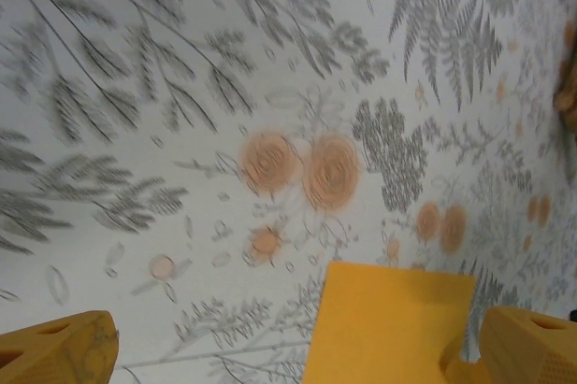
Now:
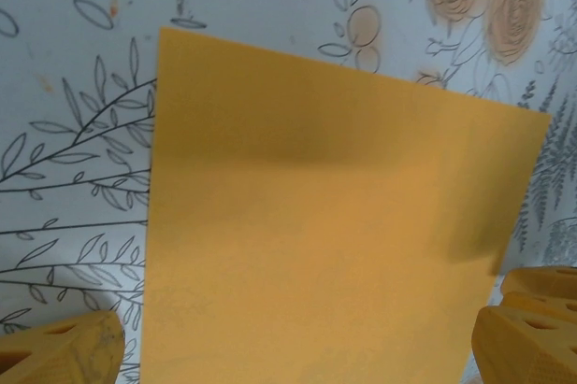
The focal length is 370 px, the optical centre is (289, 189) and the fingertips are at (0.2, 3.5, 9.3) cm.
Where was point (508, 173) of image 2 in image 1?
[456, 311]
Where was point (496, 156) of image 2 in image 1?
[449, 302]
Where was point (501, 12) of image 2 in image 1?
[447, 231]
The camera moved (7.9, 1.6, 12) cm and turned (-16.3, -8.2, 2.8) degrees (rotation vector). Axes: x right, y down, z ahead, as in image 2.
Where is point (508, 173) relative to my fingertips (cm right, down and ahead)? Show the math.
Match in image 1: (456, 311)
Lens distortion: small, but the point shifts too little to triangulate reliably
Depth by eye ≈ 18.1 cm
Right of the camera = (x − centre x) × depth / focal length = (508 − 289) × 18.1 / 370 = 10.7 cm
Down from the camera = (y − centre y) × depth / focal length = (173 − 189) × 18.1 / 370 = -0.8 cm
Offset = (right, down, depth) − fingertips = (10.7, -0.8, 18.1) − (0.2, 3.5, 9.3) = (10.5, -4.3, 8.8) cm
Between the fingers? no
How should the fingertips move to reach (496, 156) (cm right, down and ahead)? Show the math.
Match in image 1: (449, 302)
Lens distortion: small, but the point shifts too little to triangulate reliably
Depth by eye ≈ 17.0 cm
Right of the camera = (x − centre x) × depth / focal length = (496 − 289) × 17.0 / 370 = 9.5 cm
Down from the camera = (y − centre y) × depth / focal length = (156 − 189) × 17.0 / 370 = -1.5 cm
Offset = (right, down, depth) − fingertips = (9.5, -1.5, 17.0) − (0.2, 3.5, 9.3) = (9.3, -5.0, 7.7) cm
Between the fingers? no
